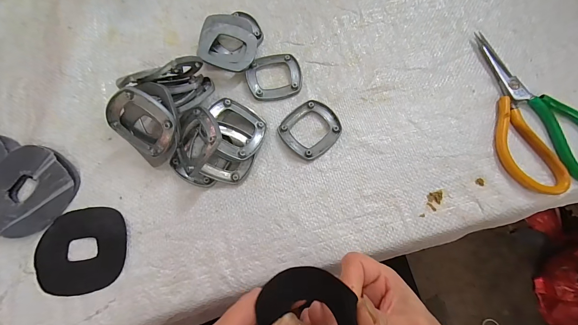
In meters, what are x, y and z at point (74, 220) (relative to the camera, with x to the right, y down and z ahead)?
(-0.208, 0.056, 0.267)

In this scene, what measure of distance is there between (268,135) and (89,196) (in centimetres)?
19.0

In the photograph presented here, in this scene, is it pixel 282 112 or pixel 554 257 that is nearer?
pixel 282 112

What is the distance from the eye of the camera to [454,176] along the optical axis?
0.284 metres

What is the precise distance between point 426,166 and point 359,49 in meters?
0.159

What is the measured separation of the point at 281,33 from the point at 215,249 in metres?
0.259

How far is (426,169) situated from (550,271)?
102.1 centimetres

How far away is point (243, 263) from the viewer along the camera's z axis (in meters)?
0.258

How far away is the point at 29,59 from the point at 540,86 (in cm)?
59.1

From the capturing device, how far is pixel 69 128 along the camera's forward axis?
0.295 metres

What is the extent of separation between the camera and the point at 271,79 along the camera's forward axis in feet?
1.044

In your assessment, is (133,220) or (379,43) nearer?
(133,220)

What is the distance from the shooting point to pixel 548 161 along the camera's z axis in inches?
11.16

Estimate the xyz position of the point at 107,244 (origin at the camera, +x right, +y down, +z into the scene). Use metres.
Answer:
(-0.172, 0.077, 0.260)

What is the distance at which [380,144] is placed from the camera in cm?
29.5

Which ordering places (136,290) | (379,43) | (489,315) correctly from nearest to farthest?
(136,290) → (379,43) → (489,315)

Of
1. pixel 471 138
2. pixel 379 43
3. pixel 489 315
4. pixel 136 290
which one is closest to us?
pixel 136 290

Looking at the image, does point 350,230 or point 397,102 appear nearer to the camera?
point 350,230

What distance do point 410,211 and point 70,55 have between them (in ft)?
1.337

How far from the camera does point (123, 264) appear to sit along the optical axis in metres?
0.255

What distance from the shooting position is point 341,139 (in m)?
0.297

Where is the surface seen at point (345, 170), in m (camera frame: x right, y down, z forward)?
(0.059, 0.009, 0.287)

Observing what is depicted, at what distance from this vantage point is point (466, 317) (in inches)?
35.10
